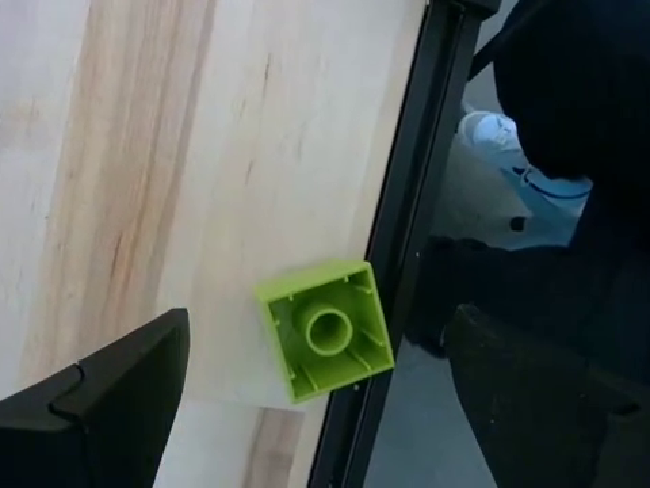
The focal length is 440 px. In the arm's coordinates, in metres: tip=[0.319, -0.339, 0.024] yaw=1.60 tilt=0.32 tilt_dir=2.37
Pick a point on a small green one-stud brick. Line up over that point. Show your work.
Small green one-stud brick: pixel (322, 316)
Where the gripper would land: (300, 308)
Error right in the image ≈ 0.008 m
Error up in the image ≈ -0.003 m
Image right, in the arm's axes = (cos(yaw), sin(yaw)) = (cos(1.60), sin(1.60)) = (-0.029, 1.000)
Image up, in the arm's axes = (-sin(yaw), cos(yaw)) = (-1.000, -0.029)
Move = error right × image right + error up × image up = 0.008 × (-0.029, 1.000) + (-0.003) × (-1.000, -0.029) = (0.003, 0.008) m
Target = tip + move = (0.319, -0.339) + (0.003, 0.008) = (0.322, -0.331) m
Length of the move = √(0.003² + 0.008²) = 0.009 m
Lined up before the move (within 0.02 m)? 0.009 < 0.02, so yes
